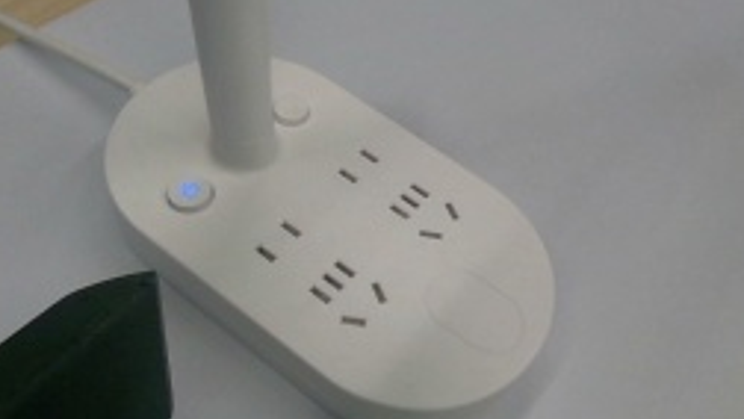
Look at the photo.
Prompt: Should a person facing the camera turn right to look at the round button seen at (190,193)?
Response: Yes.

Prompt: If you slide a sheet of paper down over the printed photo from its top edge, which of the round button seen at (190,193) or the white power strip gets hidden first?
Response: The round button.

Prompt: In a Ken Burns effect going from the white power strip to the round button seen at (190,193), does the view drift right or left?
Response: Left.

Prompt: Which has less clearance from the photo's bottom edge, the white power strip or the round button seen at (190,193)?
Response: The white power strip.

